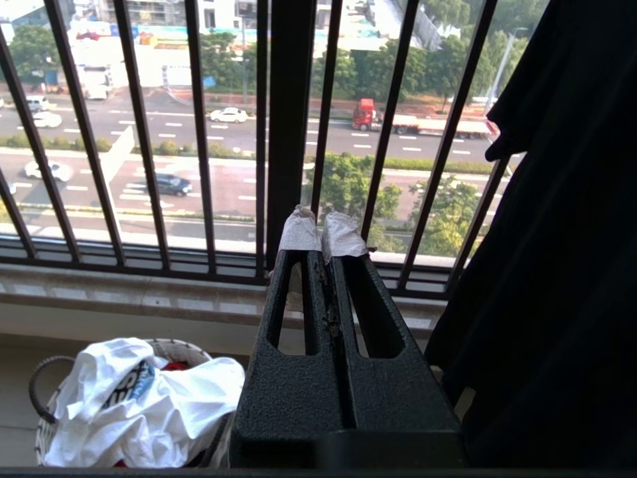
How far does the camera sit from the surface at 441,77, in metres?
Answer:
Approximately 0.827 metres
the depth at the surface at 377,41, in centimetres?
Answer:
Approximately 78.4 centimetres
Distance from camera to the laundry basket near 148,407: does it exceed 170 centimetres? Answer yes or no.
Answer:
No
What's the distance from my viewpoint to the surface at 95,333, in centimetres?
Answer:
Approximately 120.3 centimetres
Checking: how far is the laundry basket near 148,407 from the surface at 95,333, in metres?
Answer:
Approximately 0.542 metres
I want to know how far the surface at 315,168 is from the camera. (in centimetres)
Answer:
Approximately 93.6 centimetres
